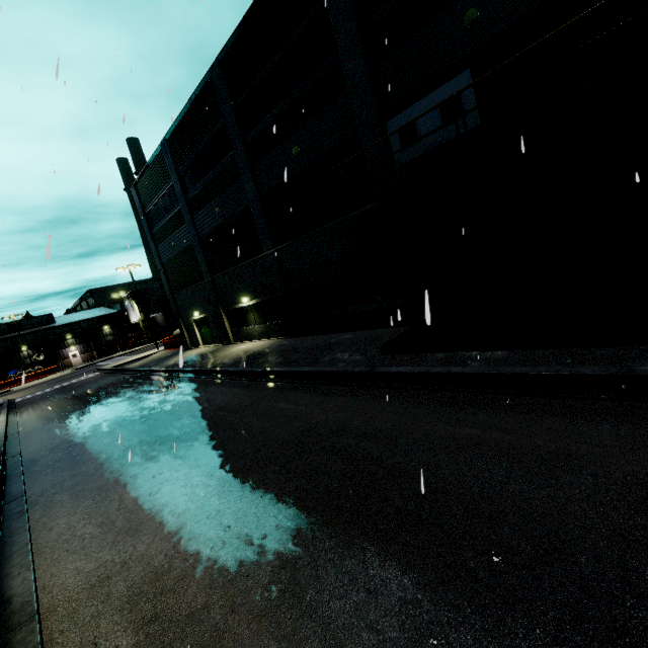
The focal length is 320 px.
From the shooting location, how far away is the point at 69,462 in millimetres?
9008

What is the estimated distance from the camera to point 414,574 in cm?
310

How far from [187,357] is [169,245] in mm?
9777

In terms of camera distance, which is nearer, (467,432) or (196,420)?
(467,432)

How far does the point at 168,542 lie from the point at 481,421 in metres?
5.04

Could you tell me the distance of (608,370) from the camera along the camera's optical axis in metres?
5.22

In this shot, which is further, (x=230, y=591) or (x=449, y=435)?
(x=449, y=435)

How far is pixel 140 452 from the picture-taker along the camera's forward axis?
8.26 meters

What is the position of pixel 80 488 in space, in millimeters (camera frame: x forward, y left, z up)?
(7113, 5346, -3612)

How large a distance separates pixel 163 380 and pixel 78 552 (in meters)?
14.0

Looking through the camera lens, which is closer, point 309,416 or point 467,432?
point 467,432

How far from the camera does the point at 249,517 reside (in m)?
4.58

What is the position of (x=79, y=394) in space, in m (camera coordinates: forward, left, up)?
(21.80, 16.45, -4.73)

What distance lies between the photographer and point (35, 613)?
3.86 m

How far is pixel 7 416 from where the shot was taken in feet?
65.5

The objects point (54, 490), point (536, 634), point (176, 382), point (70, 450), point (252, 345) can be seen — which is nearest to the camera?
point (536, 634)

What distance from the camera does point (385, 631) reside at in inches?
106

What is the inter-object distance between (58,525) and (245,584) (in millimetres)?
4618

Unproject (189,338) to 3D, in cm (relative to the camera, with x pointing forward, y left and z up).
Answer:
(2997, 1241, -136)

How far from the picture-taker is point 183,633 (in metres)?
3.17

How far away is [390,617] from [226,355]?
18.8m

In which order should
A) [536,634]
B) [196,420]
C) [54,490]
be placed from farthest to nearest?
[196,420] → [54,490] → [536,634]

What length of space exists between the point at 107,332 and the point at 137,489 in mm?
68118
